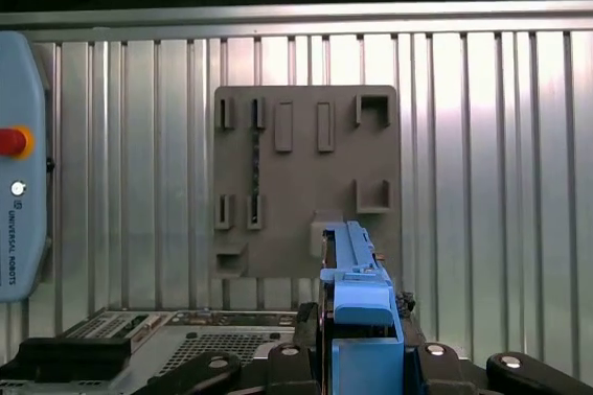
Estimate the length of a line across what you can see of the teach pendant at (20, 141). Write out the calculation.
Physical size ≈ 28.8 cm
Edge pixels: (20, 33), (20, 300)
Size in the image = 300 - 33 = 267 px
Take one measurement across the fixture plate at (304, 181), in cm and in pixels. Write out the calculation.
Physical size ≈ 21.7 cm
Edge pixels: (303, 86), (305, 278)
Size in the image = sqrt((305 - 303)^2 + (278 - 86)^2) = 192 px
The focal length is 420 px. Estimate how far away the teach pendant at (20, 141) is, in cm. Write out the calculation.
Distance from the camera = focal length * physical size / size in the image = 420 * 28.8 / 267 = 45.3 cm
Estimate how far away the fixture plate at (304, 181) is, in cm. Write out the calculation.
Distance from the camera = focal length * physical size / size in the image = 420 * 21.7 / 192 = 47.5 cm
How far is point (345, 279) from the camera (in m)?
0.143
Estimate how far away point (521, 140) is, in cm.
47.3
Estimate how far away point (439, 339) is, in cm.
47.0
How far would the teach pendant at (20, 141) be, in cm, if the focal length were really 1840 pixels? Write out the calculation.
Distance from the camera = focal length * physical size / size in the image = 1840 * 28.8 / 267 = 198.5 cm
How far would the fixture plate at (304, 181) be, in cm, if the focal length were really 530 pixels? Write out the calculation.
Distance from the camera = focal length * physical size / size in the image = 530 * 21.7 / 192 = 59.9 cm
